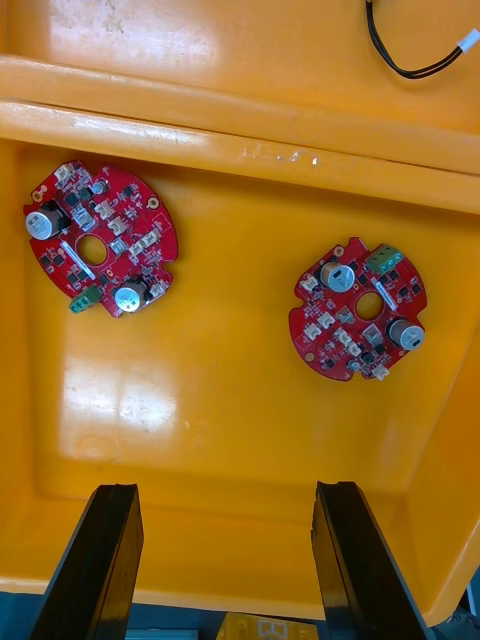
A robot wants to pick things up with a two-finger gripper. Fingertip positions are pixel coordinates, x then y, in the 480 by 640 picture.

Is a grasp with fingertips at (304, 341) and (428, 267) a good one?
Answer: No

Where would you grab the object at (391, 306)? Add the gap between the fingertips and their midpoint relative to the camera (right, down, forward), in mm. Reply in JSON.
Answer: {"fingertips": [[318, 382], [432, 306]], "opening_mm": 89, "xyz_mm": [96, 24, 263]}

